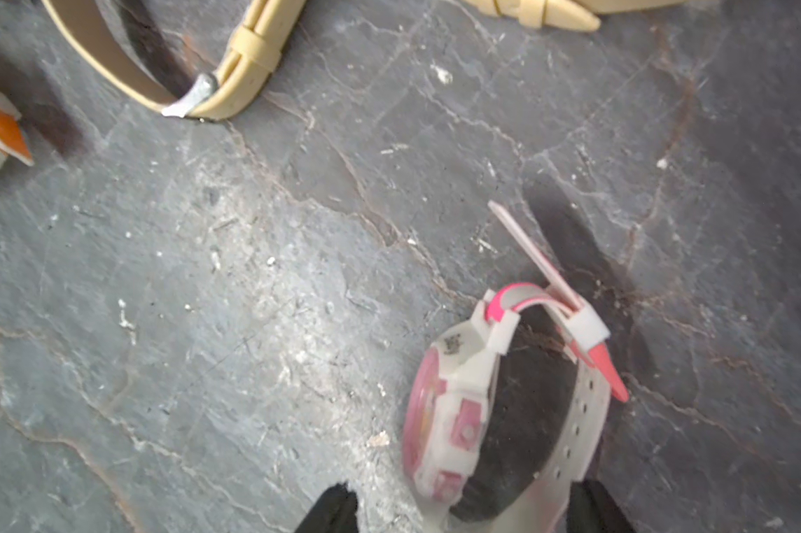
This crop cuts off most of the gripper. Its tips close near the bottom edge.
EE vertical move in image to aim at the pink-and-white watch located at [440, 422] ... Up
